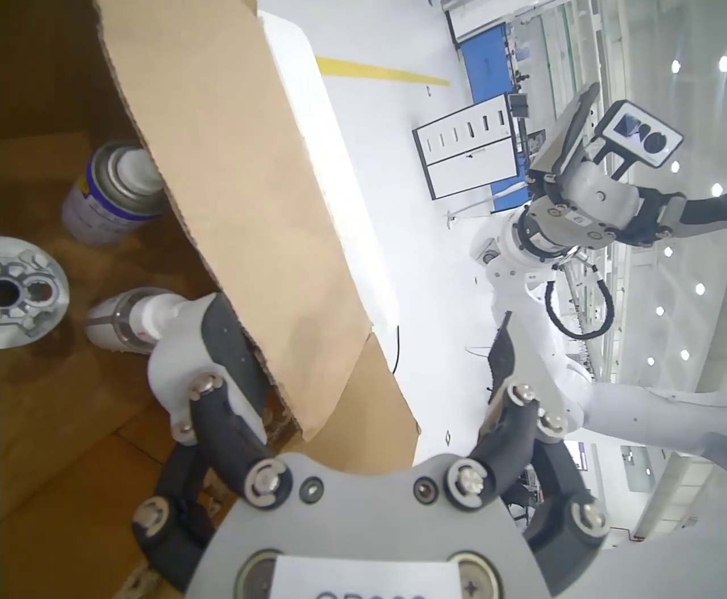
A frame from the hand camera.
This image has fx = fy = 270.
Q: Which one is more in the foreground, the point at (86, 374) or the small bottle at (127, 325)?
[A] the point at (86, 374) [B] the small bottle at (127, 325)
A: [B]
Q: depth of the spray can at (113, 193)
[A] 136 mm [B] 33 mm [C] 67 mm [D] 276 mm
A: [A]
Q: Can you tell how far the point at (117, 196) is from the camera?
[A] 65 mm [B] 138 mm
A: [B]
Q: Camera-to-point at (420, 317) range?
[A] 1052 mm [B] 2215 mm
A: [B]
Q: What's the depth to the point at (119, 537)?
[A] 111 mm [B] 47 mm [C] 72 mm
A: [A]
